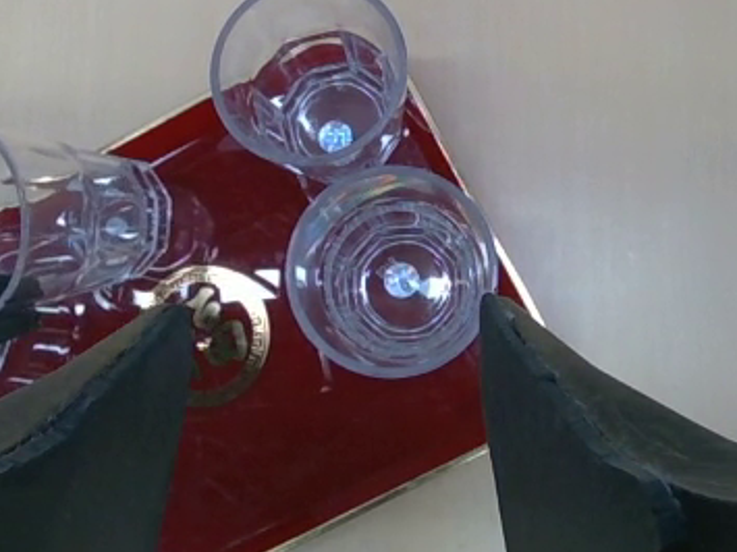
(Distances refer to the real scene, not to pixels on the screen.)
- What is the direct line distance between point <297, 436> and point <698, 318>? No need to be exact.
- 16 cm.
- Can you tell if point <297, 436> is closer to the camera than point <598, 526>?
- No.
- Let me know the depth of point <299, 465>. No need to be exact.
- 32 cm.
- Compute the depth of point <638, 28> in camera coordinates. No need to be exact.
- 32 cm.
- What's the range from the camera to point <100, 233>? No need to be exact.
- 28 cm.
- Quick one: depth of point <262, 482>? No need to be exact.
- 32 cm.
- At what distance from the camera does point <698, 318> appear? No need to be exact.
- 31 cm.
